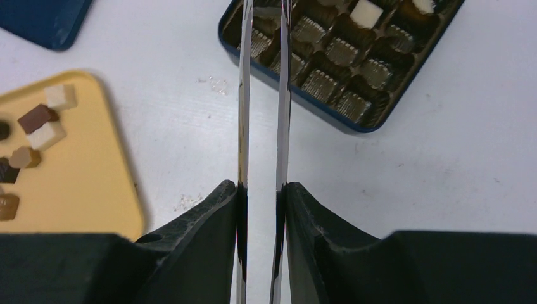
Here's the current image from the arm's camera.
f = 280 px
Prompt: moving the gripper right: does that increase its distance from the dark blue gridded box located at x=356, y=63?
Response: No

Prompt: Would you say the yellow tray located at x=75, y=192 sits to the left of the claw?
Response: Yes

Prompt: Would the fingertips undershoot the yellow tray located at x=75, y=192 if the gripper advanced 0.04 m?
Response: Yes

